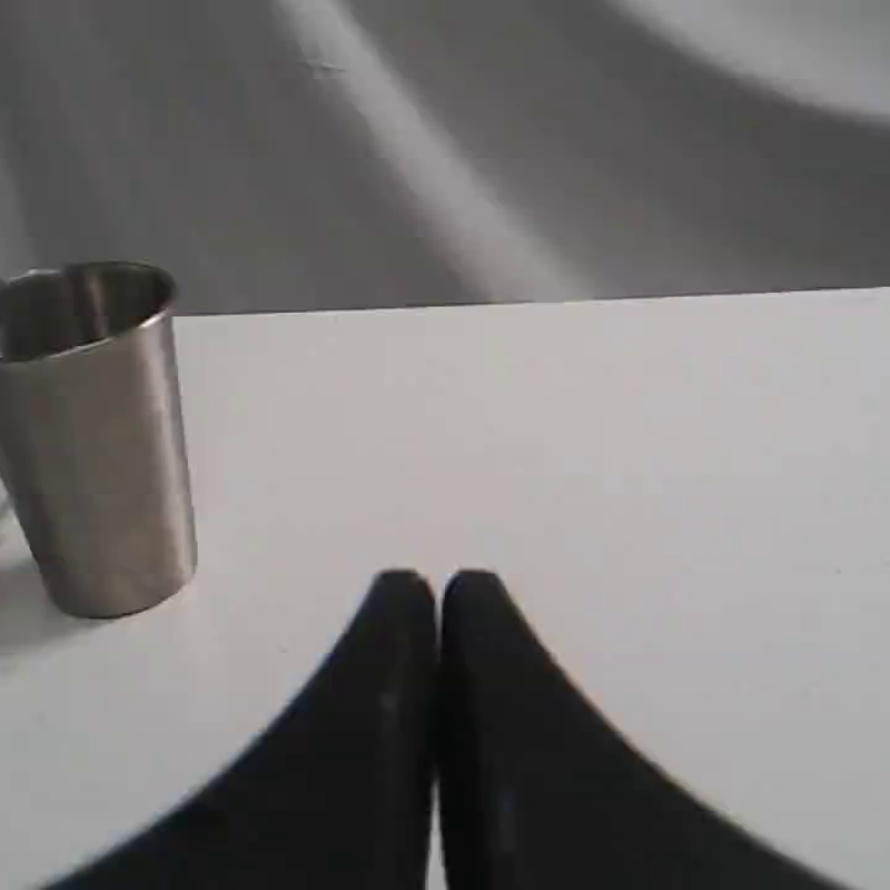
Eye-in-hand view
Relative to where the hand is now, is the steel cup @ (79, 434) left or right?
Left for the steel cup @ (79, 434).

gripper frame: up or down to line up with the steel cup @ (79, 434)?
It's down.

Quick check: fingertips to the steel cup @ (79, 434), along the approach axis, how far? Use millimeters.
That'd be 264 mm.

